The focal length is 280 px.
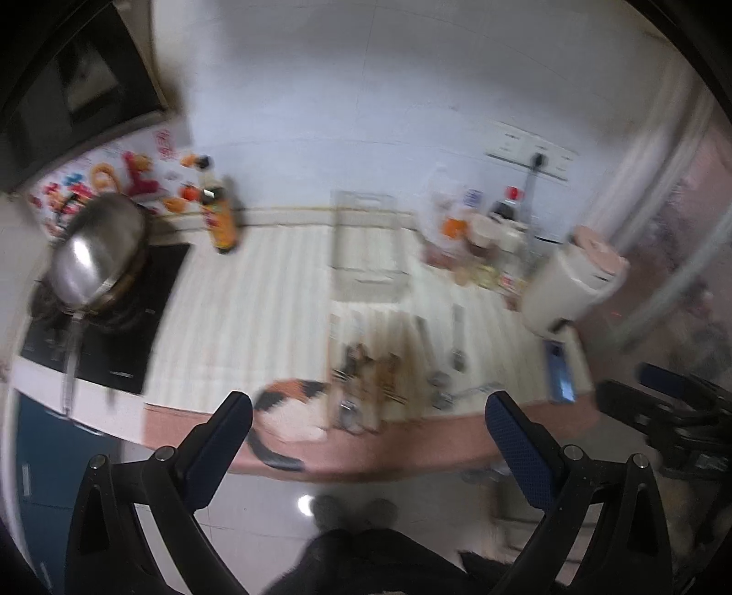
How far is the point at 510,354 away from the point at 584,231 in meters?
0.302

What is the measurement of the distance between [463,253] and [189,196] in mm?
655

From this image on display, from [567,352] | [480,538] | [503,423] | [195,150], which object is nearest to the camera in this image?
[503,423]

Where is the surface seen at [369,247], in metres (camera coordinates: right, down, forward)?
(0.006, -0.145, 0.637)

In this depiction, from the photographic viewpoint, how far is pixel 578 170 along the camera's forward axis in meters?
0.502

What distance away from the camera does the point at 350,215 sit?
0.650 m

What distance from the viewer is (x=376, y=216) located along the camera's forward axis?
2.151 feet

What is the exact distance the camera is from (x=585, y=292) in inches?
16.53

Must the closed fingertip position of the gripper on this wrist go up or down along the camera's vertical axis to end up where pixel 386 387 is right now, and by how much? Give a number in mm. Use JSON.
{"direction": "down", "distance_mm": 97}

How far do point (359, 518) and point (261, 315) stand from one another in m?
0.944

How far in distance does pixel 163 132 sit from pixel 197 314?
0.408m

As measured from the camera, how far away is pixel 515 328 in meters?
0.568

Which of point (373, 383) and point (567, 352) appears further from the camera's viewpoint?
point (567, 352)

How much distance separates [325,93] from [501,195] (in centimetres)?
47.5

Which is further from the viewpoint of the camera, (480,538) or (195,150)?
(480,538)

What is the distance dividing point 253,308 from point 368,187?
36.3cm

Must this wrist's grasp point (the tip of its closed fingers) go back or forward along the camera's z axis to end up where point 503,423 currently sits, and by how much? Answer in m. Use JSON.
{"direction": "back", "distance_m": 0.038}

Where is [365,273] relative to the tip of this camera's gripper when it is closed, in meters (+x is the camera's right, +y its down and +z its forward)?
(-0.002, -0.098, 0.346)

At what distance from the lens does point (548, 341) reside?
0.548m

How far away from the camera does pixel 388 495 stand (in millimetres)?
979

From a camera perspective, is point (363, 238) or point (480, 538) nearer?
point (363, 238)

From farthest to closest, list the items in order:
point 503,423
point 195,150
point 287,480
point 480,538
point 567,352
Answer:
1. point 480,538
2. point 567,352
3. point 195,150
4. point 287,480
5. point 503,423

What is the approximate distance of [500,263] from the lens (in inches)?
22.06

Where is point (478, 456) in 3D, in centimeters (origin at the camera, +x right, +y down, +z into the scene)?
(19.3, 25.2, 41.0)

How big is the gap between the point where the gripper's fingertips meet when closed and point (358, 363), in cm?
35.6

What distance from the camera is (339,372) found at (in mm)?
467

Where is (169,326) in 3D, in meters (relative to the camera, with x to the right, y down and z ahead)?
(-0.398, 0.033, 0.460)
